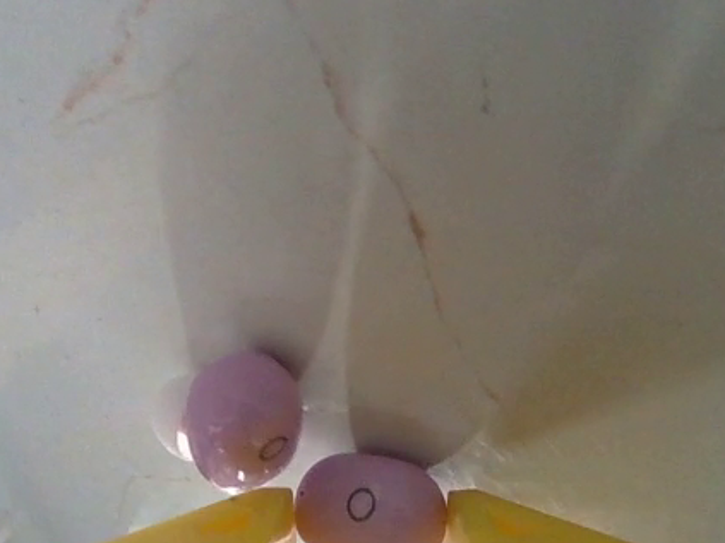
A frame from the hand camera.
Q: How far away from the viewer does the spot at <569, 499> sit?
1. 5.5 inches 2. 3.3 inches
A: 2.
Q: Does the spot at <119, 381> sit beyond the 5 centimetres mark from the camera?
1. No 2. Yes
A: 2.
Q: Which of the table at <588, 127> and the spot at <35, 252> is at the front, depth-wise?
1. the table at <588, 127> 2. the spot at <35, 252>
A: 1.
